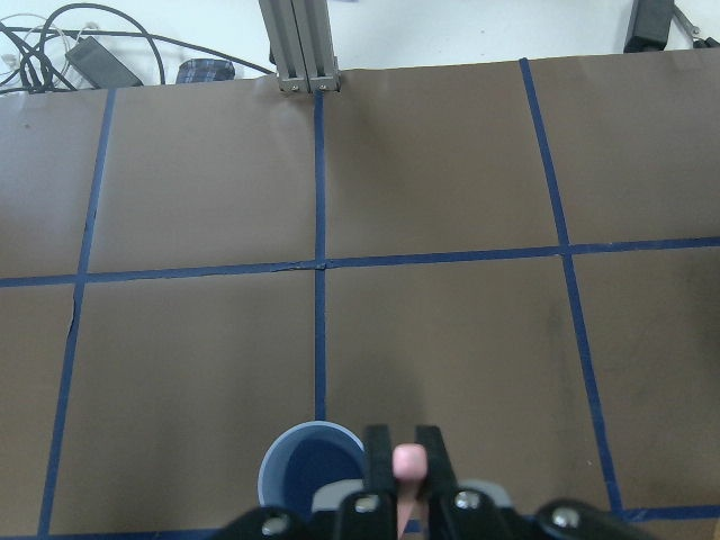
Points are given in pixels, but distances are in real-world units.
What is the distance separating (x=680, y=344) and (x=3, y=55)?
0.895 meters

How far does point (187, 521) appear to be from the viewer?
44.4cm

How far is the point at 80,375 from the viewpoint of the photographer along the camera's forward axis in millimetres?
495

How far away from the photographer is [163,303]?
1.695 ft

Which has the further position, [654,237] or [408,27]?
[408,27]

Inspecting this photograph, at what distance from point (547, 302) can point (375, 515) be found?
423 mm

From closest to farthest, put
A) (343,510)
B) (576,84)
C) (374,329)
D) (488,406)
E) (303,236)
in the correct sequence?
(343,510)
(488,406)
(374,329)
(303,236)
(576,84)

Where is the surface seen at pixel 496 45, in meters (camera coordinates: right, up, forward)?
(0.178, 0.302, 0.710)

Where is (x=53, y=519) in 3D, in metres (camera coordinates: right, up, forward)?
(-0.274, -0.221, 0.450)

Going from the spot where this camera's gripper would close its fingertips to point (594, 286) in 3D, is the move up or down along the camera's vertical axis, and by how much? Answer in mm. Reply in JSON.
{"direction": "up", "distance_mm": 41}

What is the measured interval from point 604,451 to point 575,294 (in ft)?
0.468

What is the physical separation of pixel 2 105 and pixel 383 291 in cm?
51.3

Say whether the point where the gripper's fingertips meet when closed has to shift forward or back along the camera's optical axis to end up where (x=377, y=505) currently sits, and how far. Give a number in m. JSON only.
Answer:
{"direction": "back", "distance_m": 0.048}

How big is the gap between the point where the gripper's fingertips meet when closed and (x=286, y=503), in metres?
0.276

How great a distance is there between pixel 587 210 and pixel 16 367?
0.585m

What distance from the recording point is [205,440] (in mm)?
468

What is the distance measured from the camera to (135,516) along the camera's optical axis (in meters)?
0.448

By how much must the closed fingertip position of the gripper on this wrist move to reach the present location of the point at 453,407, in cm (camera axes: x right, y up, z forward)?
(6.7, -6.6, 30.6)

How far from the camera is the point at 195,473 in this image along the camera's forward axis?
0.458 metres

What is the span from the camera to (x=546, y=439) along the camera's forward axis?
0.452 metres

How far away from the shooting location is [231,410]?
0.476 metres

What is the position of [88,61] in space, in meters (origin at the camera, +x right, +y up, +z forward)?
(-0.376, 0.277, 0.699)

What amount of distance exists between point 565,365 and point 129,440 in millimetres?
402

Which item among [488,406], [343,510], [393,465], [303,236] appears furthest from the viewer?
[303,236]

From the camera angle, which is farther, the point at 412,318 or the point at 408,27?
the point at 408,27

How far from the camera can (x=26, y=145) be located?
595 mm

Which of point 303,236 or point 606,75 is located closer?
point 303,236
